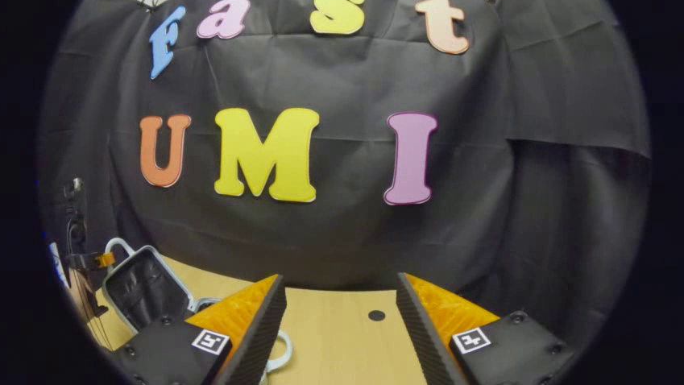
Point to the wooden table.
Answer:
[342, 362]

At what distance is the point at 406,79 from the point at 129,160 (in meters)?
1.170

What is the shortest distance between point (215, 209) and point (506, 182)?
104.7 cm

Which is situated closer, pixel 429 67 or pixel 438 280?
pixel 429 67

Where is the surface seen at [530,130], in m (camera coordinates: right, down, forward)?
(0.650, -0.218, 0.661)

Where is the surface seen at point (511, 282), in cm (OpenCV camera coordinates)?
(64.3, 41.8, 75.5)

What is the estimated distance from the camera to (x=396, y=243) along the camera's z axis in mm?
814

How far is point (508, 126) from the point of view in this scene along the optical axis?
0.745 metres

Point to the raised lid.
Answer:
[145,290]

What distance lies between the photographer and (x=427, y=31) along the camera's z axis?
673 mm

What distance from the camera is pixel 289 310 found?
72.6 centimetres

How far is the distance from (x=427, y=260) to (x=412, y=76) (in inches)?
27.91

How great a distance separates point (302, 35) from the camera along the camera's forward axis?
686 millimetres

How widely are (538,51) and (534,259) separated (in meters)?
0.836

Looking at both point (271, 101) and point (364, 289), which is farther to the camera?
point (364, 289)

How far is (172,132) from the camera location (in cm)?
76.9

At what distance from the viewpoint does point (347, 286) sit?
85.5 cm

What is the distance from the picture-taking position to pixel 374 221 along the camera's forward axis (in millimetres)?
783
